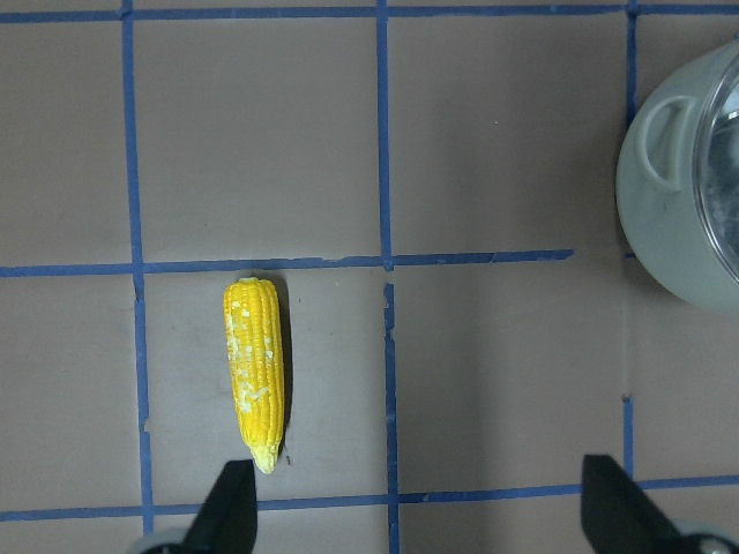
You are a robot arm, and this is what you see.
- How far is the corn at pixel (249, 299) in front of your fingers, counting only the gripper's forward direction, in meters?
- 0.321 meters
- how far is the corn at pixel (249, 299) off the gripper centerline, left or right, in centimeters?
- left 12.3 centimeters
